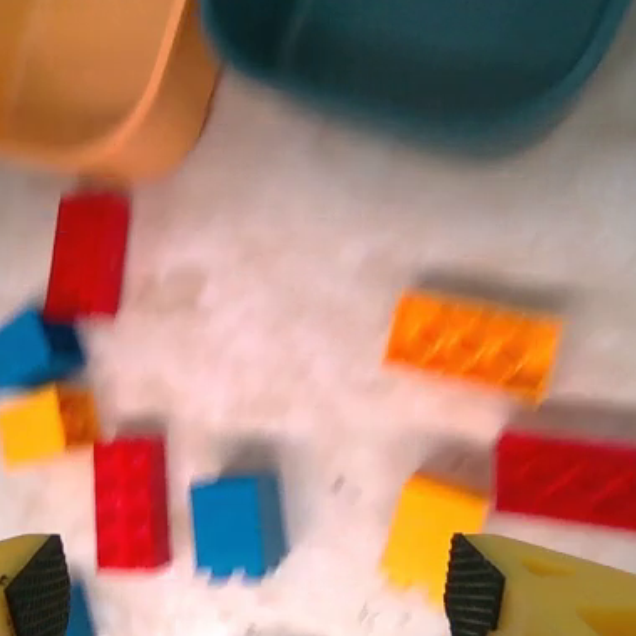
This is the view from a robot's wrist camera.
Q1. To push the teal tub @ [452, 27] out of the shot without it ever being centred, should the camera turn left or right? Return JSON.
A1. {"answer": "left"}

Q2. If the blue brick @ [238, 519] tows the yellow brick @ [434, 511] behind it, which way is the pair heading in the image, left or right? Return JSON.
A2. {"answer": "left"}

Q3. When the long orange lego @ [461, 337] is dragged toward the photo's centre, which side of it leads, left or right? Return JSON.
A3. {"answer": "left"}

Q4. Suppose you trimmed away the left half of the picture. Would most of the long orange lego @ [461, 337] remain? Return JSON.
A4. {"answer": "yes"}

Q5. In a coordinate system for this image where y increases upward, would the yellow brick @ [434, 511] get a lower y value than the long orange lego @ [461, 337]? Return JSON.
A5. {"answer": "yes"}

